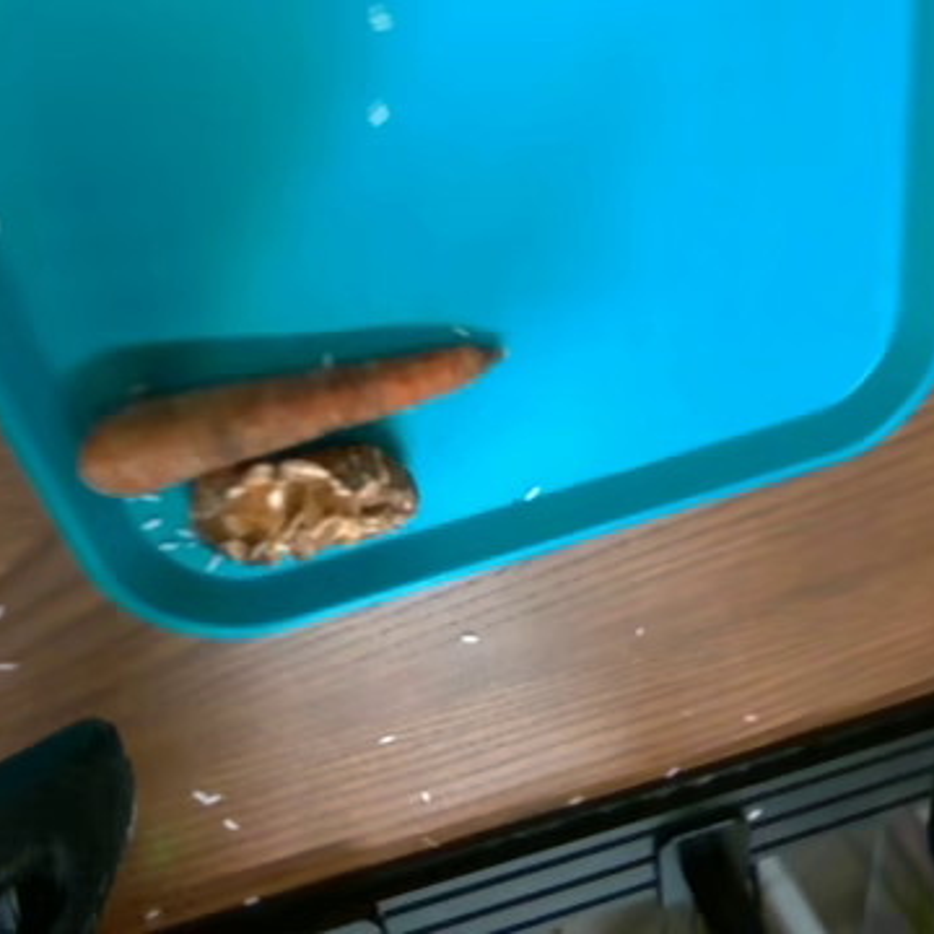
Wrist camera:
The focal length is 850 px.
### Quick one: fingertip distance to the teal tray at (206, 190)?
~19.5 cm.

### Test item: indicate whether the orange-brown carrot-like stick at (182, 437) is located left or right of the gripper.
Left.

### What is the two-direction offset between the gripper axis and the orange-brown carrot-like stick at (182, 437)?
Left by 9.8 cm, then down by 2.4 cm.

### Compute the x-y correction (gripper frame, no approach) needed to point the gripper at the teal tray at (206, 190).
Left by 9.0 cm, then up by 3.9 cm.

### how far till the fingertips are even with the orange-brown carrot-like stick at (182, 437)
~14.5 cm.

